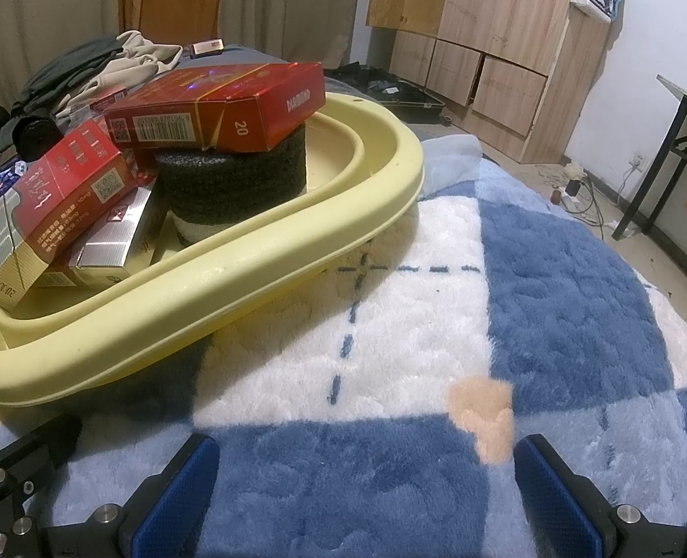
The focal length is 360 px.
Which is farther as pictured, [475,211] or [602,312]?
[475,211]

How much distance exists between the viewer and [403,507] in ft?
0.288

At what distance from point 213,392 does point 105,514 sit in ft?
0.205

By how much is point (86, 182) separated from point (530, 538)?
224 mm

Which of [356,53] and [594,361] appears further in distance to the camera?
[356,53]

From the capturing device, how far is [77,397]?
10.7cm

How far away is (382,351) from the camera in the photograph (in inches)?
4.98

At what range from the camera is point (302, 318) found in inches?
5.40

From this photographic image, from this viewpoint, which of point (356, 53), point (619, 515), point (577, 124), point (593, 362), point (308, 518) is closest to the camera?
point (619, 515)

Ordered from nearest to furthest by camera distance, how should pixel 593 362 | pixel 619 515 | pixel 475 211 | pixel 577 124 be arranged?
pixel 619 515
pixel 593 362
pixel 475 211
pixel 577 124

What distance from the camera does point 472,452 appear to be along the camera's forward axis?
98 mm

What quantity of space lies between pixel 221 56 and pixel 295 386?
62.9 centimetres

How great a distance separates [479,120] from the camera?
1554mm

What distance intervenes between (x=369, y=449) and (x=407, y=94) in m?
1.777

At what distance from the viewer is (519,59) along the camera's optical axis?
1.232 meters

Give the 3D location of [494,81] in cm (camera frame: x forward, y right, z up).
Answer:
(139.0, 68.2, 96.9)

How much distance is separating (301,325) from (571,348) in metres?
0.108

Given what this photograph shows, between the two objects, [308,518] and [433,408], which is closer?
[308,518]

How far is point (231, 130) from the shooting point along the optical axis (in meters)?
0.133

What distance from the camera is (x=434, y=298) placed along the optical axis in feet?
0.458

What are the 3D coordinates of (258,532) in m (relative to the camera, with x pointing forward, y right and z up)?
(0.082, -0.026, -0.073)

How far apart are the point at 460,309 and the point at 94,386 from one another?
143 millimetres

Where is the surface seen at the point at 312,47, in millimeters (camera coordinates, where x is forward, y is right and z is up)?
(1690, -188, 1319)
